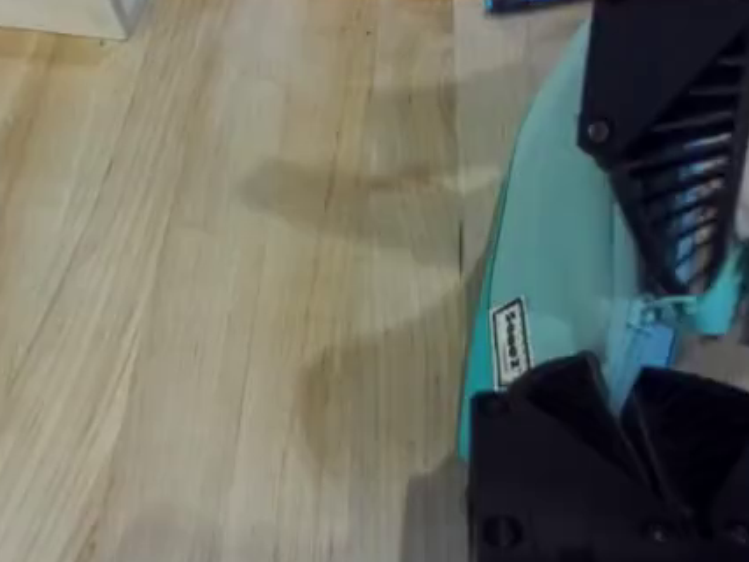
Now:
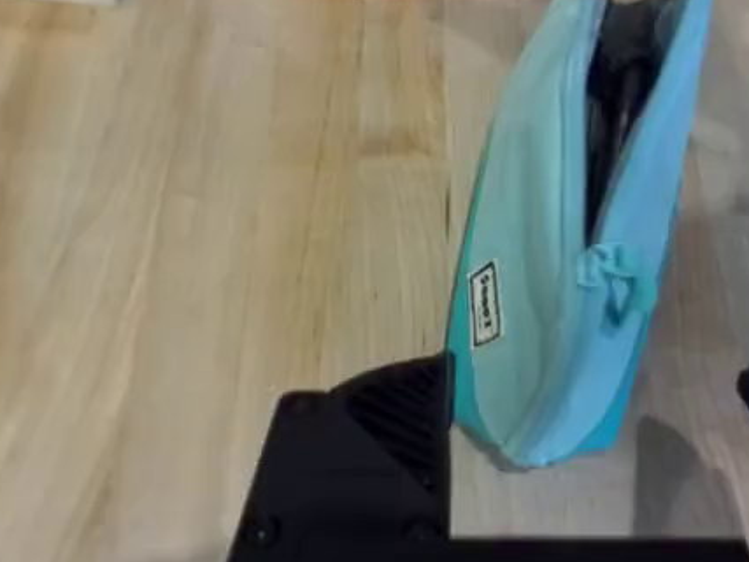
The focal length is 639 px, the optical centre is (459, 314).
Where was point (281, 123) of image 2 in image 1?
[290, 157]
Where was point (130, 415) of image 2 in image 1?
[123, 459]
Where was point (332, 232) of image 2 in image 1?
[341, 268]
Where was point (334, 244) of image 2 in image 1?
[343, 280]
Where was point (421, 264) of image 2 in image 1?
[434, 301]
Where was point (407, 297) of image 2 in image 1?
[420, 335]
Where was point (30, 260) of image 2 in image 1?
[24, 293]
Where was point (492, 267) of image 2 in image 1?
[518, 304]
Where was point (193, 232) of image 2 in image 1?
[197, 266]
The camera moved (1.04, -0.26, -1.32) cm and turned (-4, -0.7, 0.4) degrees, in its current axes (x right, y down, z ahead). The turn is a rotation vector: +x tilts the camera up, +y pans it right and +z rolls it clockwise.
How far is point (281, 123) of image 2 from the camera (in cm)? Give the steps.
In image 1: (290, 157)
Lens distortion: small
Corrected for the turn = (290, 157) rotated by (4, 0.7, -0.4) degrees = (294, 111)
Disparity in x = 294 - 281 = 13 px
Pixels from centre = 294 - 459 = -165 px
Depth = (focal length · move right - pixels from centre · move ahead) / disparity = (639 · 1.04 - (-165) · (-1.32)) / 13 = (664.56 - 217.8) / 13 = 446.76 / 13 = 34.4 cm
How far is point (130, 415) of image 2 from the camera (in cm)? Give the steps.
In image 1: (123, 459)
Lens distortion: small
Corrected for the turn = (123, 459) rotated by (4, 0.7, -0.4) degrees = (138, 414)
Disparity in x = 138 - 130 = 8 px, too small to triangulate
Depth ≈ 27.1 cm
